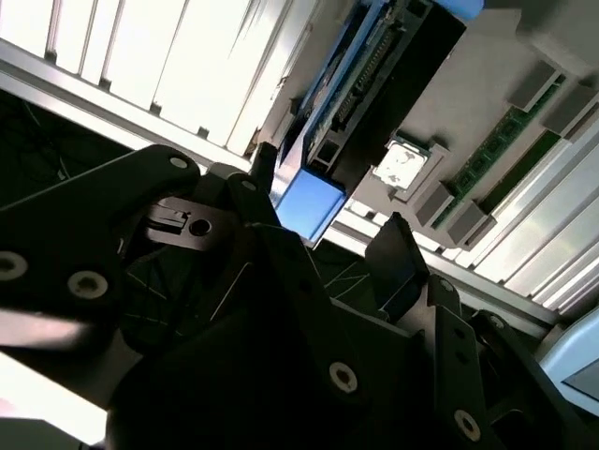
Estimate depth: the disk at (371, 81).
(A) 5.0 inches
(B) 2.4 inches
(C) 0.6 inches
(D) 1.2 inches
(A) 5.0 inches
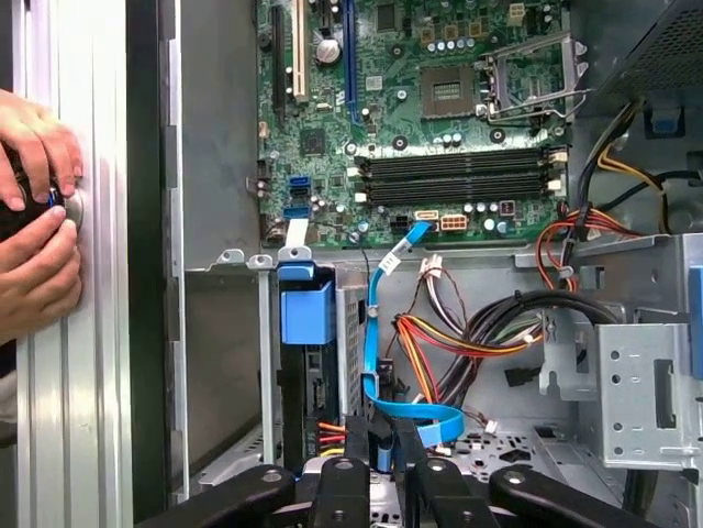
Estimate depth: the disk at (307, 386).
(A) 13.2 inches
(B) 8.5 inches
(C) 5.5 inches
(B) 8.5 inches
